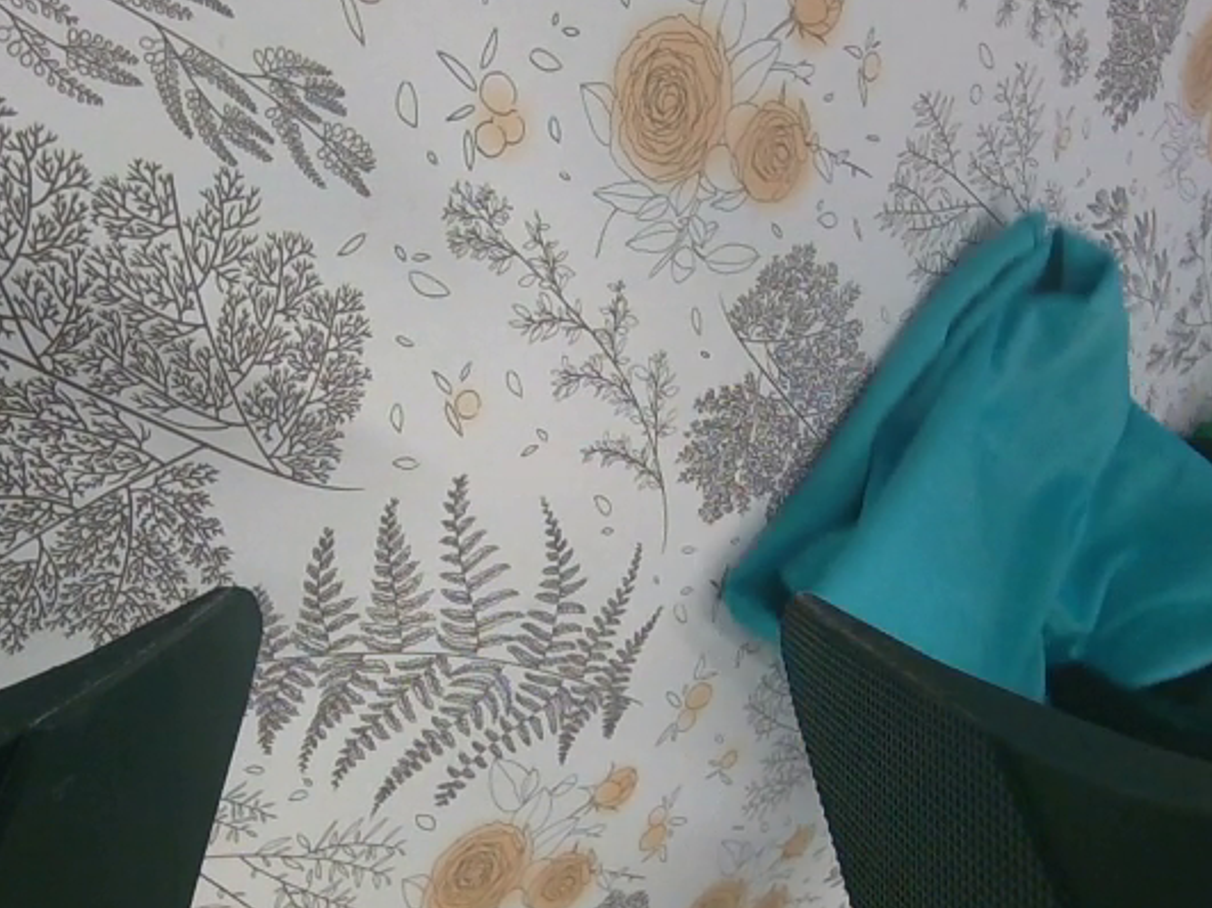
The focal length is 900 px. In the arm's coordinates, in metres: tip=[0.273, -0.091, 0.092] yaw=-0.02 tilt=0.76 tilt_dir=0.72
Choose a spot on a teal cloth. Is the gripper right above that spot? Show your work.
Teal cloth: pixel (998, 512)
Going straight down, the gripper lands at: (324, 473)
Error right in the picture ≈ 0.251 m
Error up in the picture ≈ -0.059 m
Picture right, in the arm's axes = (cos(yaw), sin(yaw)) = (cos(-0.02), sin(-0.02)) = (1.000, -0.020)
Picture up, in the arm's axes = (-sin(yaw), cos(yaw)) = (0.020, 1.000)
Move = error right × picture right + error up × picture up = 0.251 × (1.000, -0.020) + (-0.059) × (0.020, 1.000) = (0.250, -0.064) m
Target = tip + move = (0.273, -0.091) + (0.250, -0.064) = (0.523, -0.155) m
Length of the move = √(0.250² + (-0.064)²) = 0.258 m
Lined up (within 0.02 m)? 0.258 ≥ 0.02, so no
